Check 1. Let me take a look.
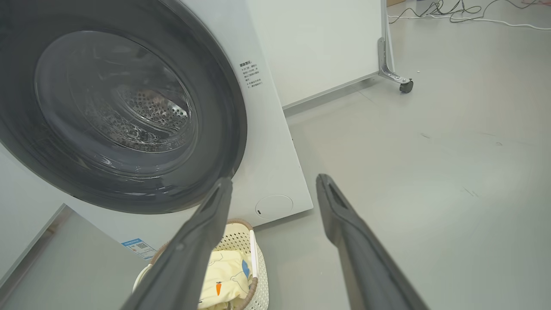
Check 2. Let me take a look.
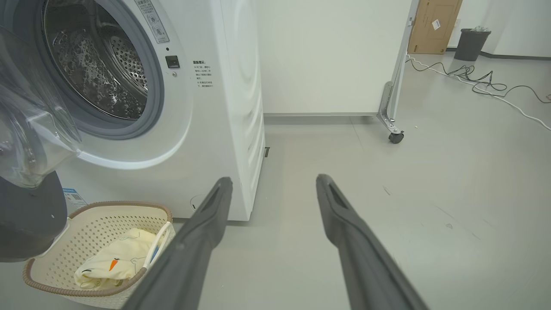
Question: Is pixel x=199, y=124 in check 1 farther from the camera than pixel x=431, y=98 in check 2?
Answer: nope

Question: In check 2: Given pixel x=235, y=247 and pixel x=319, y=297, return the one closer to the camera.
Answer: pixel x=319, y=297

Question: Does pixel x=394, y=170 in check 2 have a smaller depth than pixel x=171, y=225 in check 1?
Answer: nope

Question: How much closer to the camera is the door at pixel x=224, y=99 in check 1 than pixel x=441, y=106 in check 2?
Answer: 0.844 meters

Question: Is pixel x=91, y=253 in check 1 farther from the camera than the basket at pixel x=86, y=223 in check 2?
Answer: yep

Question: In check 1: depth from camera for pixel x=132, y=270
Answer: 0.691 meters

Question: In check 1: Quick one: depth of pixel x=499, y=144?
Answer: 0.601 meters

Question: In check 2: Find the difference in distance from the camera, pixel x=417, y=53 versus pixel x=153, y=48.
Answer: 1.847 meters

